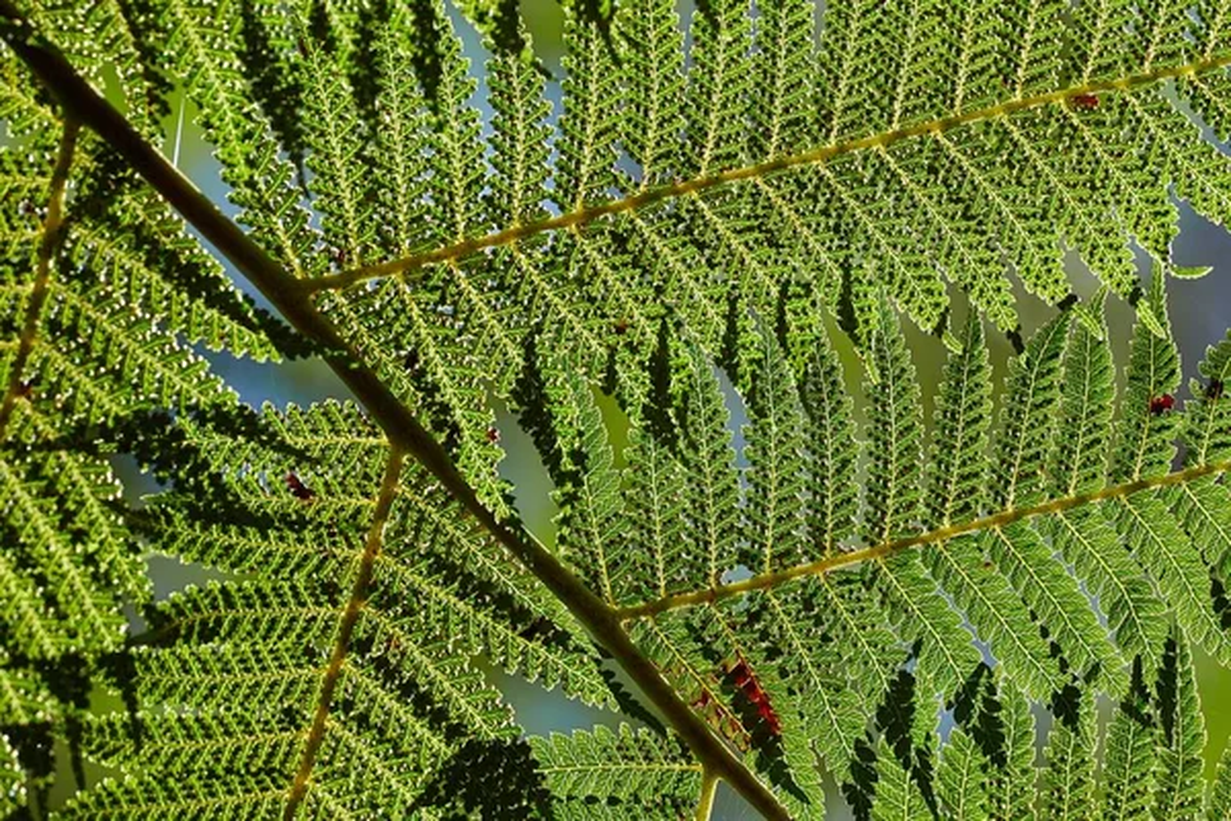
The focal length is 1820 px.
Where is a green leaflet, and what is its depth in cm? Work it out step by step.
Pixel: (618, 768)
Edges: (534, 752), (698, 783)
Span in pixels = sqrt((698 - 534)^2 + (783 - 752)^2) = 167 px
Physical span ≈ 6.0 cm
Depth = focal length * physical span / span in pixels = 1820 * 6.0 / 167 = 65.4 cm
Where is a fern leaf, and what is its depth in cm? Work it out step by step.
Pixel: (905, 512)
Edges: (881, 310), (938, 688)
Span in pixels = sqrt((938 - 881)^2 + (688 - 310)^2) = 382 px
Physical span ≈ 13.4 cm
Depth = focal length * physical span / span in pixels = 1820 * 13.4 / 382 = 63.8 cm
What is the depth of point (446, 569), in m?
0.619
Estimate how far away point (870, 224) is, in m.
0.603
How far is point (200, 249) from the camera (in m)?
0.565
